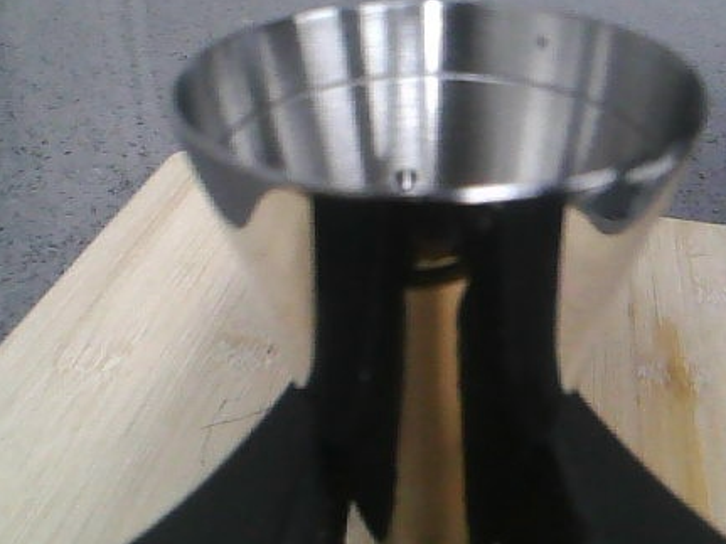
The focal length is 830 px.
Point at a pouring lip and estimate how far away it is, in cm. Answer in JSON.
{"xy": [652, 169], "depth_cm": 6.5}
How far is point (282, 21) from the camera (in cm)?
9.4
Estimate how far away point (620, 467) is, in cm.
8.3
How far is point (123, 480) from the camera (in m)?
0.20
